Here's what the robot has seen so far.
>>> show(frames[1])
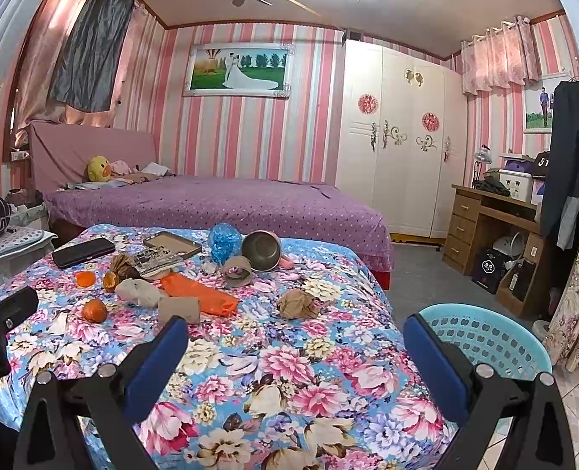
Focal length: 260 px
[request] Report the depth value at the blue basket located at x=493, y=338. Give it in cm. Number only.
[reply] 33
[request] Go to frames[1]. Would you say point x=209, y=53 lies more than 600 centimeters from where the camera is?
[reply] nope
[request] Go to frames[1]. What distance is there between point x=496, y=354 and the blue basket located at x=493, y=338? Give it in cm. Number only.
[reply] 3
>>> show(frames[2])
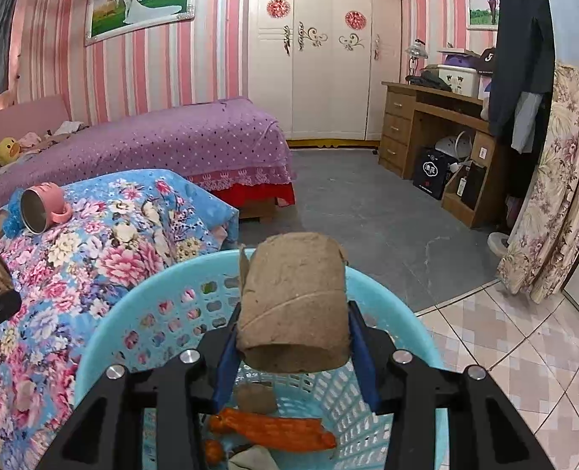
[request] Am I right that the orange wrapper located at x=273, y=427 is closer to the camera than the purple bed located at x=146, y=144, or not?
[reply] yep
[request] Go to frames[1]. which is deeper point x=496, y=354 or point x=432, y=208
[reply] point x=432, y=208
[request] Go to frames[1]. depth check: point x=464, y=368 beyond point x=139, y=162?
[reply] nope
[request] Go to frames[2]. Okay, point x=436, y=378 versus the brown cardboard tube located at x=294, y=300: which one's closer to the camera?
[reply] point x=436, y=378
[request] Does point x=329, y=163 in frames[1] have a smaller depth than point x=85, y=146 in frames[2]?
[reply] nope
